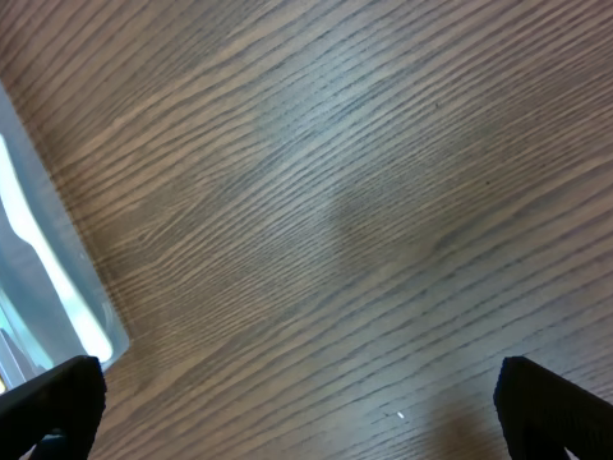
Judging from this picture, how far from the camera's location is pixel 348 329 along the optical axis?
0.26 metres

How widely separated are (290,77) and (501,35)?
0.11 m

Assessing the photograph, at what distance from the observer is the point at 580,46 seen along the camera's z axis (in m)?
0.21

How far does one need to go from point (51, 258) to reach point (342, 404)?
0.736 feet

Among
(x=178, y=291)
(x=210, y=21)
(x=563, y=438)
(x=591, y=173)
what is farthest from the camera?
(x=178, y=291)

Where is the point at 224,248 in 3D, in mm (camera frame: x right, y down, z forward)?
(-54, 12, 270)

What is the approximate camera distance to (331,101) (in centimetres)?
24.0

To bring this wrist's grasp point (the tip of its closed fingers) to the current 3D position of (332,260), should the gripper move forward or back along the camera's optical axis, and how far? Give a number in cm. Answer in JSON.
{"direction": "forward", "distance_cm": 16.2}

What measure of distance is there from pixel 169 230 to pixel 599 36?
26.6 cm

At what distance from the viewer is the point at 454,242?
24.1 cm

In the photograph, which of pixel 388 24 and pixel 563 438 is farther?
pixel 388 24

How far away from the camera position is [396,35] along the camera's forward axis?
0.23 m

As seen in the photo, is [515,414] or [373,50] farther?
[373,50]

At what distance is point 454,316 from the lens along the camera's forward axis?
24.9 centimetres

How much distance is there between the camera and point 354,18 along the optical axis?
22.9cm

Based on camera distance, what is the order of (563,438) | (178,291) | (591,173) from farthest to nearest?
1. (178,291)
2. (591,173)
3. (563,438)

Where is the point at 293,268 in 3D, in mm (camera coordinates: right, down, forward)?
(-9, 25, 263)

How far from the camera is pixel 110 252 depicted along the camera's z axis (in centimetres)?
28.7

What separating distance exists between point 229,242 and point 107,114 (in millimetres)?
117

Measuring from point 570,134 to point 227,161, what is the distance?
192mm

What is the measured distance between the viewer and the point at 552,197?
227mm

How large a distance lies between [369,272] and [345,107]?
3.89 inches

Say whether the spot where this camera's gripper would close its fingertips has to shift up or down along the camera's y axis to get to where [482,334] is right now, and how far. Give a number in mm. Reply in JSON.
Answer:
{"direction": "down", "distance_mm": 27}

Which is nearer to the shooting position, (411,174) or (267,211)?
(411,174)

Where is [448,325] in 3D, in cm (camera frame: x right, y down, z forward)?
(8.5, 5.7, 25.0)

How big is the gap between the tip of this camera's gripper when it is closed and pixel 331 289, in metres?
0.17

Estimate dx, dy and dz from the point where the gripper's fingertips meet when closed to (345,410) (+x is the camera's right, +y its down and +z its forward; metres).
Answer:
(0.029, 0.085, 0.179)
